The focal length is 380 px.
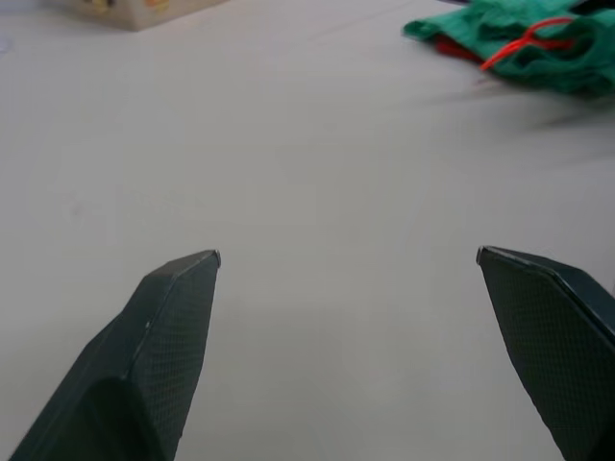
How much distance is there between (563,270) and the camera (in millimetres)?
72

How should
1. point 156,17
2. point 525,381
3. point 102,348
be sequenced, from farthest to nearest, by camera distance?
point 156,17
point 525,381
point 102,348

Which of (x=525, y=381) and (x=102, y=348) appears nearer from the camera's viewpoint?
(x=102, y=348)

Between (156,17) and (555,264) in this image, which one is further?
(156,17)

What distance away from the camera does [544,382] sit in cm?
7.3

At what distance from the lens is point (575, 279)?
0.070 metres

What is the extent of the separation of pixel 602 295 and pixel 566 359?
1.3 cm

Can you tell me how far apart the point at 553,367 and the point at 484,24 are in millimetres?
475

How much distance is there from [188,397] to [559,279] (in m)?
0.075

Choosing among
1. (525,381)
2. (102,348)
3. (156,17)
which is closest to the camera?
(102,348)

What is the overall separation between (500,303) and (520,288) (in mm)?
11

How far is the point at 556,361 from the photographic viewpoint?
0.227 feet

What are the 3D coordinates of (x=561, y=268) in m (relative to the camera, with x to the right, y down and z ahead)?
(0.050, 0.008, 0.073)

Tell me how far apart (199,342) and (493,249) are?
2.92 inches

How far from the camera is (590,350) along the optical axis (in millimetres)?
61

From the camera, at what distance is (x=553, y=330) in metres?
0.070

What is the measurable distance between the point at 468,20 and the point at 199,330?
1.715 ft

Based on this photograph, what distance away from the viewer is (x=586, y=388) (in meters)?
0.062

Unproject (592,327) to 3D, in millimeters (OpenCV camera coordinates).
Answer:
(46, 16, 61)

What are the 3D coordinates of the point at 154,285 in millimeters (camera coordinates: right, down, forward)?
(-28, 10, 70)

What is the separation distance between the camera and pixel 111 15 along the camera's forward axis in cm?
51.0

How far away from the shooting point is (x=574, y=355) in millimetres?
65
